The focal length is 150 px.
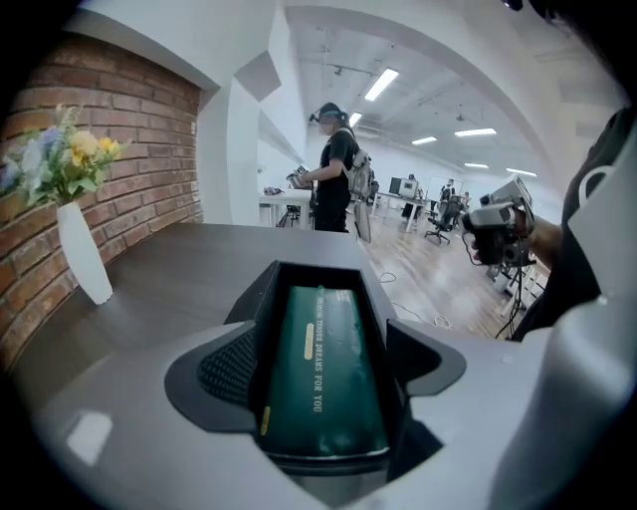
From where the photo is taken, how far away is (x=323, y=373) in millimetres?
94

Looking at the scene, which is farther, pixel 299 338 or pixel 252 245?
pixel 252 245

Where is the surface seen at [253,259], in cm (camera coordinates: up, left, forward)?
(-1.9, 17.0, 36.1)

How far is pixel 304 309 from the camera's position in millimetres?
145

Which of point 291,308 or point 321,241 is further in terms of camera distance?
point 321,241

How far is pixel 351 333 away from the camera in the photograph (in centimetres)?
12.6

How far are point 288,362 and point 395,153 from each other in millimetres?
6332

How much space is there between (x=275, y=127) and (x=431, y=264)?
117.52 inches

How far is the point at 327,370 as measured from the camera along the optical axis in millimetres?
96

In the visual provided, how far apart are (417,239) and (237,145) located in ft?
12.128

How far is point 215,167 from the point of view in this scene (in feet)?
2.013

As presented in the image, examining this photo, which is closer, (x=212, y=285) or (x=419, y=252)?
(x=212, y=285)

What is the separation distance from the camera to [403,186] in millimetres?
3424

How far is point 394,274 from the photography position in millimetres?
1897

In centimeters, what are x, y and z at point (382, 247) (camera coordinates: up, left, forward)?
(8.2, -111.9, 258.7)

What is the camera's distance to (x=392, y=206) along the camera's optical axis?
5337 millimetres

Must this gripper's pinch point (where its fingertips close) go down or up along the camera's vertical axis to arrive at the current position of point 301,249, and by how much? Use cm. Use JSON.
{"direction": "up", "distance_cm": 6.1}

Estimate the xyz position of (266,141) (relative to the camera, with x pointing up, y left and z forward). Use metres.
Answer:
(1.337, 0.656, 1.527)

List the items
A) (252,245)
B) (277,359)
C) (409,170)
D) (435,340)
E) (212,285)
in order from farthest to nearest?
1. (409,170)
2. (252,245)
3. (212,285)
4. (277,359)
5. (435,340)

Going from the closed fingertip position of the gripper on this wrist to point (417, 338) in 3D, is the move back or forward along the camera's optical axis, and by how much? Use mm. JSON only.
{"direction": "back", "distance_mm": 54}

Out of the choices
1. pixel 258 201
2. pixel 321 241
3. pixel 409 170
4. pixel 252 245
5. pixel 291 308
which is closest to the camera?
pixel 291 308

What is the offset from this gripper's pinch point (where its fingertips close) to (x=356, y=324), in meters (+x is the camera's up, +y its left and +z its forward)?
(-0.016, -0.027, 0.025)

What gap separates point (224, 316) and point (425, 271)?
2531mm

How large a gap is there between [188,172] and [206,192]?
0.144m

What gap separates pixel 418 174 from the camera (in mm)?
4736

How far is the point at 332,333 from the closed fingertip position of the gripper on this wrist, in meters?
0.024

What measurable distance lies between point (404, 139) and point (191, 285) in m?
6.564
